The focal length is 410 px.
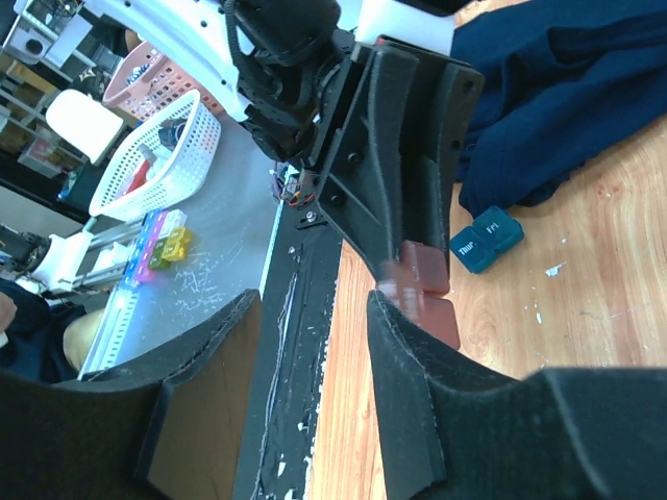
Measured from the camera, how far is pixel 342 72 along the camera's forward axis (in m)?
0.226

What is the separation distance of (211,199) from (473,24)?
0.515 meters

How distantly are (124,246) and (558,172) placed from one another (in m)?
0.829

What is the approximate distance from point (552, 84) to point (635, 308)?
20.0 cm

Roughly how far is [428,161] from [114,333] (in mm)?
712

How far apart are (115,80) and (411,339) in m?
1.083

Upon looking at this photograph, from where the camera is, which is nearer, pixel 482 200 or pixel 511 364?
pixel 511 364

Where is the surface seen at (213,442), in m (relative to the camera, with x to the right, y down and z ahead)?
(-0.027, 0.044, 0.091)

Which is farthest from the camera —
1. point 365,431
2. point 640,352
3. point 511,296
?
point 365,431

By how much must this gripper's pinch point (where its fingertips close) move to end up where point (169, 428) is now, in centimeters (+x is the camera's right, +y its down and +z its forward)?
(-2.1, 1.1, -8.1)

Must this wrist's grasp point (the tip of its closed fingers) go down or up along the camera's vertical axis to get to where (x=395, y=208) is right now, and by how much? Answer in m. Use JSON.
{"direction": "up", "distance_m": 0.039}

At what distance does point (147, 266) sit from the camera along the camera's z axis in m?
0.737

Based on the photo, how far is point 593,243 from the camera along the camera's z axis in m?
0.323

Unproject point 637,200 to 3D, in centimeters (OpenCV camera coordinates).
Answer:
(24.3, -3.7, 31.8)

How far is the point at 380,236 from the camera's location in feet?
0.701

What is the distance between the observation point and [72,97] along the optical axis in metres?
3.118

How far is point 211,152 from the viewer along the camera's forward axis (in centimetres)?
80.5

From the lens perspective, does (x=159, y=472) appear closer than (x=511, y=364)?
Yes

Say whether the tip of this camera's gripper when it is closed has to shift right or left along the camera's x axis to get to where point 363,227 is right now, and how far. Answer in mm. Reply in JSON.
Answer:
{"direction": "right", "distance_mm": 25}

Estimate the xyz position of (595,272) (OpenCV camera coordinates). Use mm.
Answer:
(206, 19, 313)

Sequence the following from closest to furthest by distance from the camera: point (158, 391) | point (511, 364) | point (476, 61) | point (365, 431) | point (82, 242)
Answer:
point (158, 391) < point (511, 364) < point (365, 431) < point (476, 61) < point (82, 242)

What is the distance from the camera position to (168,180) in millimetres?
757

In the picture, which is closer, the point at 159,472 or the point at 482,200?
the point at 159,472

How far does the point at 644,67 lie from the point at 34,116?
5.242 m

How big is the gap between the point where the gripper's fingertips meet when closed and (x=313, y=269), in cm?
35.5

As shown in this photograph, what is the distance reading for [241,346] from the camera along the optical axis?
0.119m

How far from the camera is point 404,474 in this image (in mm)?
78
